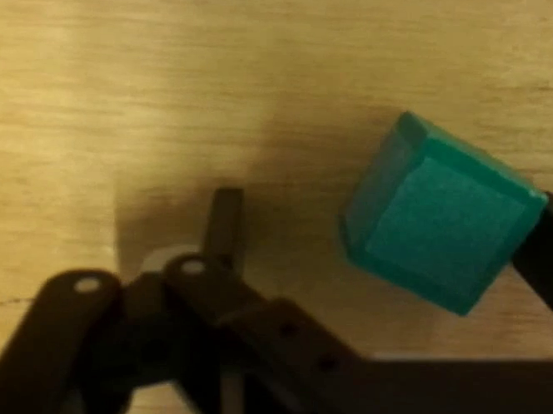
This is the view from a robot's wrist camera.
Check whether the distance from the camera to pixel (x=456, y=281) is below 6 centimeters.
nope
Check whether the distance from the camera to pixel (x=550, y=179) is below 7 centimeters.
nope
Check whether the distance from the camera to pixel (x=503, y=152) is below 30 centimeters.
yep
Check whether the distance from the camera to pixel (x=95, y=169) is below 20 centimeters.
yep
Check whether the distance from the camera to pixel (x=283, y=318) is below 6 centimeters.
nope
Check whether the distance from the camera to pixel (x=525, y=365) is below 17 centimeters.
yep
